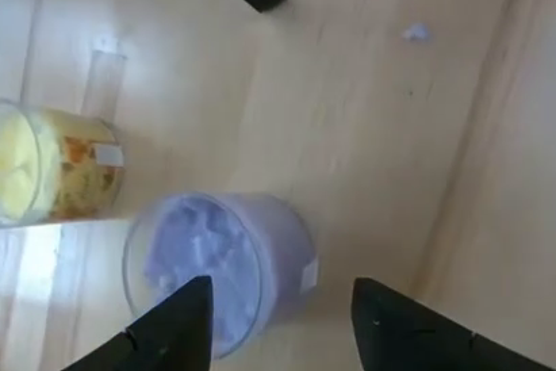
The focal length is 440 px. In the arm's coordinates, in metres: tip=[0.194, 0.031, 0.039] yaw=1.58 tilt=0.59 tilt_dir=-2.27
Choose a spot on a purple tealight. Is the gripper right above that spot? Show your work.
Purple tealight: pixel (213, 264)
Where the gripper would land: (336, 277)
Error right in the picture ≈ -0.028 m
Error up in the picture ≈ 0.005 m
Picture right, in the arm's axes = (cos(yaw), sin(yaw)) = (cos(1.58), sin(1.58)) = (-0.009, 1.000)
Picture up, in the arm's axes = (-sin(yaw), cos(yaw)) = (-1.000, -0.009)
Move = error right · picture right + error up · picture up = -0.028 · (-0.009, 1.000) + 0.005 · (-1.000, -0.009) = (-0.005, -0.028) m
Target = tip + move = (0.194, 0.031) + (-0.005, -0.028) = (0.189, 0.003) m
Distance to move = √((-0.005)² + (-0.028)²) = 0.028 m
Lined up (within 0.02 m)? 0.028 ≥ 0.02, so no
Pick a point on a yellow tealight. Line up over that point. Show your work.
Yellow tealight: pixel (46, 161)
Where the gripper would land: (336, 277)
Error right in the picture ≈ -0.101 m
Error up in the picture ≈ 0.042 m
Picture right, in the arm's axes = (cos(yaw), sin(yaw)) = (cos(1.58), sin(1.58)) = (-0.009, 1.000)
Picture up, in the arm's axes = (-sin(yaw), cos(yaw)) = (-1.000, -0.009)
Move = error right · picture right + error up · picture up = -0.101 · (-0.009, 1.000) + 0.042 · (-1.000, -0.009) = (-0.041, -0.101) m
Target = tip + move = (0.194, 0.031) + (-0.041, -0.101) = (0.153, -0.070) m
Distance to move = √((-0.041)² + (-0.101)²) = 0.109 m
Lined up before moving (within 0.02 m)? 0.109 ≥ 0.02, so no
